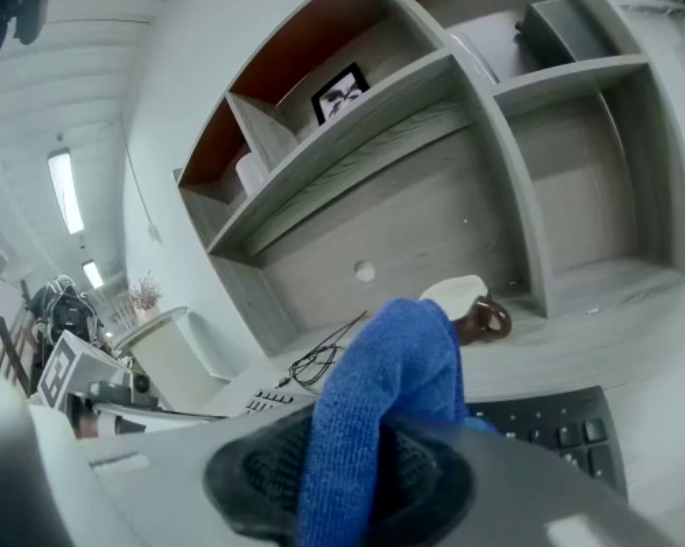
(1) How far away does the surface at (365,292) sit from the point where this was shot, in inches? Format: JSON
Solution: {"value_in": 19}
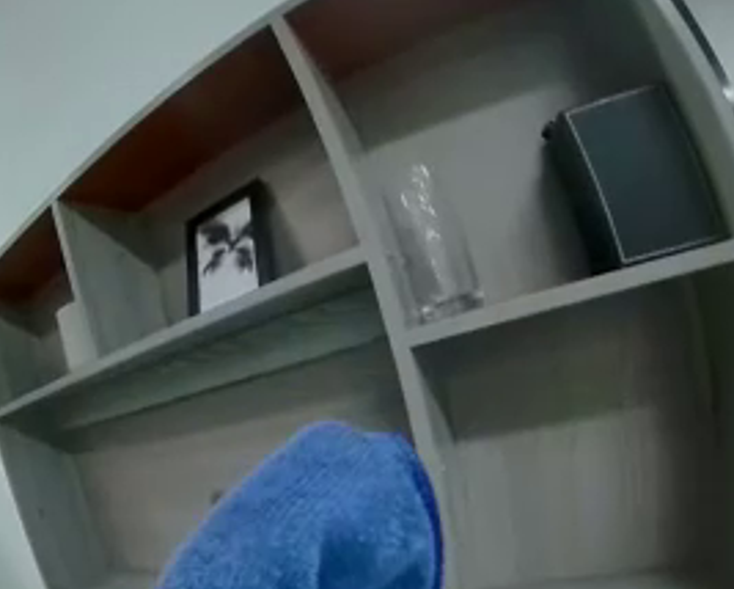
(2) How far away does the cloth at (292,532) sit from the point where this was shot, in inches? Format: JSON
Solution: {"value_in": 3}
